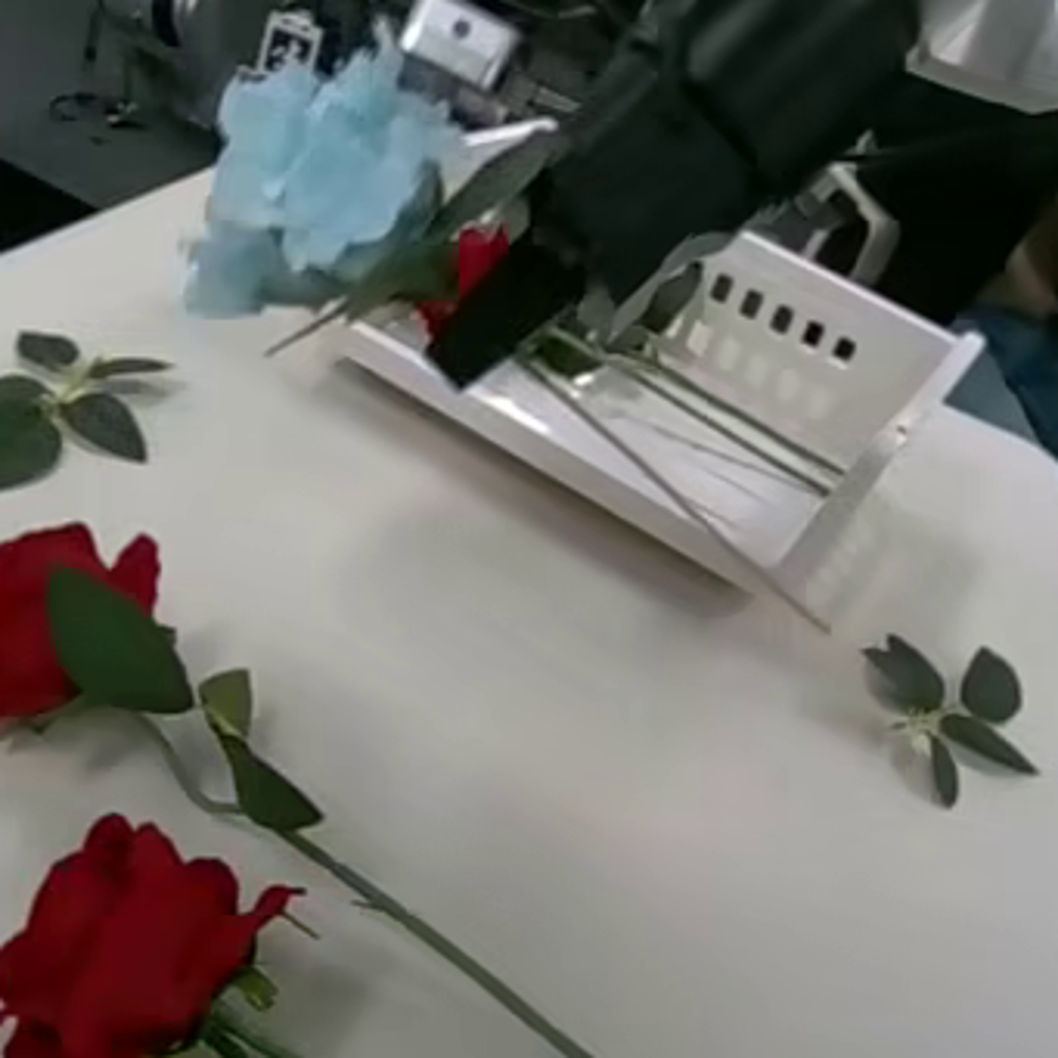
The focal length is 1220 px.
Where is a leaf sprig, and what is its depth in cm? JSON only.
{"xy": [13, 426], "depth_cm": 61.4}
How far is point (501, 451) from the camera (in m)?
0.750
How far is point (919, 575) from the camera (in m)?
0.786
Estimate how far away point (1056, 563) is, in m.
0.861
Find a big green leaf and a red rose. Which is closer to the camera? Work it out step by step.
Big green leaf: at (100, 640), depth ≈ 43.9 cm
Red rose: at (122, 950), depth ≈ 34.7 cm
Compare the depths: 34.7 < 43.9
Closer to the camera: red rose
